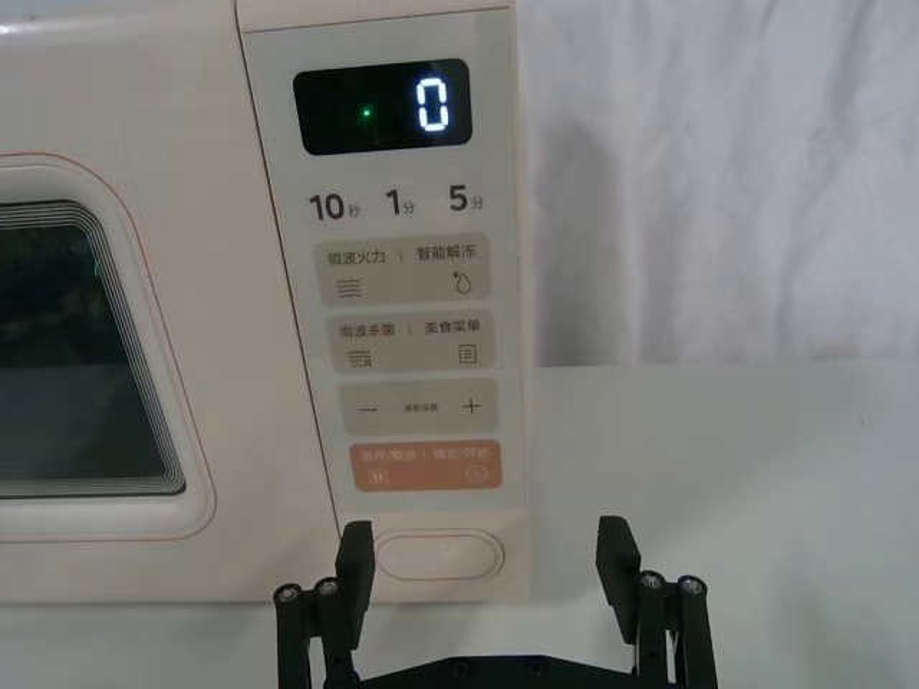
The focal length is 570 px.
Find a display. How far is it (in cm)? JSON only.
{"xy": [407, 104], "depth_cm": 16.8}
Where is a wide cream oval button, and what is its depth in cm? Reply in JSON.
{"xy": [420, 553], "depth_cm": 24.0}
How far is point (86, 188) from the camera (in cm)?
18.5
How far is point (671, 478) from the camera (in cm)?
34.4
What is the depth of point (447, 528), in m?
0.234
